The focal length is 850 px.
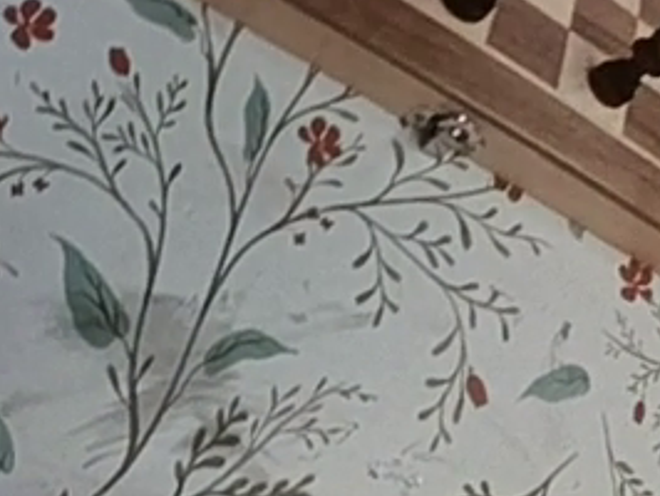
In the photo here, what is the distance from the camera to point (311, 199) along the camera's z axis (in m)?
0.25

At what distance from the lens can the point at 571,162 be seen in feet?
0.89

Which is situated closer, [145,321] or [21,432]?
[21,432]

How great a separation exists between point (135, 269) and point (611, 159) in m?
0.16

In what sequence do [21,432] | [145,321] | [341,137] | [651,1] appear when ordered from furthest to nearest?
[651,1] → [341,137] → [145,321] → [21,432]

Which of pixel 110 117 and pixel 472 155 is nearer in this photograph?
pixel 110 117

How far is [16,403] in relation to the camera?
7.91 inches

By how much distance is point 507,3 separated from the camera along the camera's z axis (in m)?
0.28

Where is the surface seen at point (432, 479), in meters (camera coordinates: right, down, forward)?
(0.030, 0.069, 0.243)

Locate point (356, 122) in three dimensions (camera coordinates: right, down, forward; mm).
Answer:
(8, -40, 270)

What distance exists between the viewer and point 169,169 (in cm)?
23.8

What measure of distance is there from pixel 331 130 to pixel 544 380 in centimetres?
10.7

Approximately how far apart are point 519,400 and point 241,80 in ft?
0.44

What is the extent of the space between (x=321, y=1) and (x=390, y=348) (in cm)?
10.6

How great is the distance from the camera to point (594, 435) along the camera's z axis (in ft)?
0.89

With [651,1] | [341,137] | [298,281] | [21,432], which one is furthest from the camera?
[651,1]

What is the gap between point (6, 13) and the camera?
0.23 meters

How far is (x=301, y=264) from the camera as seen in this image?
24.7 cm

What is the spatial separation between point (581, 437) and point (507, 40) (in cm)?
13.5

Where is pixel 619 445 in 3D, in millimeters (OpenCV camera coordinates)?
(99, 69, 276)

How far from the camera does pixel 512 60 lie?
0.27 m

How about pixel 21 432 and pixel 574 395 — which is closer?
pixel 21 432

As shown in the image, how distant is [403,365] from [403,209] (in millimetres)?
50
